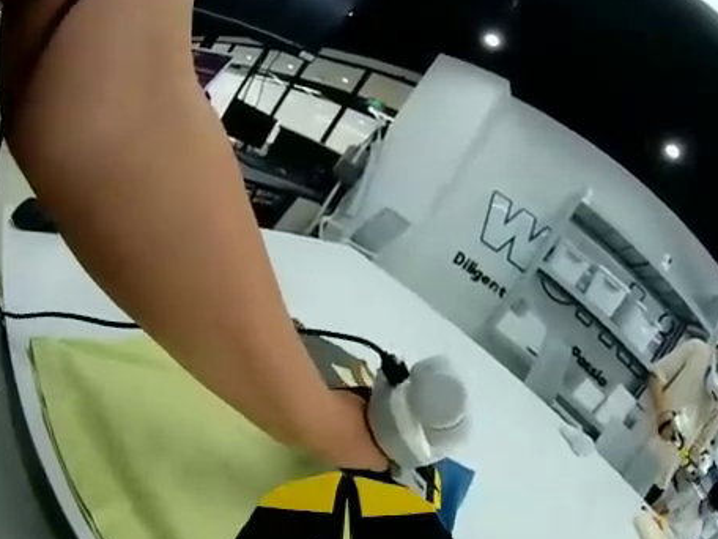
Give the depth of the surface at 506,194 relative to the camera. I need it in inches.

102.3

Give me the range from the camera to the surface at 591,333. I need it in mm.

2245

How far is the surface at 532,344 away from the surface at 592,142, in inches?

74.6

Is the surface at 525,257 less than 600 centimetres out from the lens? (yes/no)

yes

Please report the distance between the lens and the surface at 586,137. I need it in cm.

228.5

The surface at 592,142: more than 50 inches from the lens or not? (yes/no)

yes

